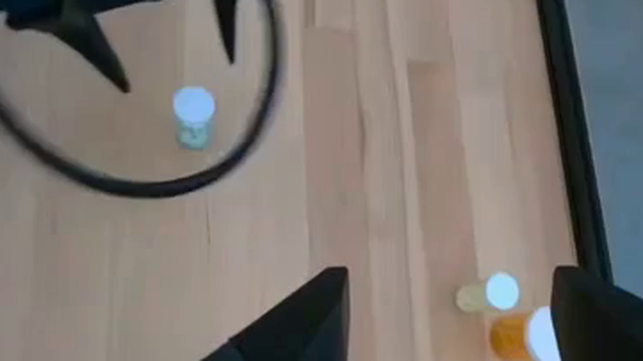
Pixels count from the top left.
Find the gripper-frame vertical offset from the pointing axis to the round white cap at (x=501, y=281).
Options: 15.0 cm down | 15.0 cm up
15.0 cm down
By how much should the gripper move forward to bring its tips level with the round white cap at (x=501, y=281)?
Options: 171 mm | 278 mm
278 mm
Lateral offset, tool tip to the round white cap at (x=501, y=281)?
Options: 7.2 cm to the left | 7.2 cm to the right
7.2 cm to the right
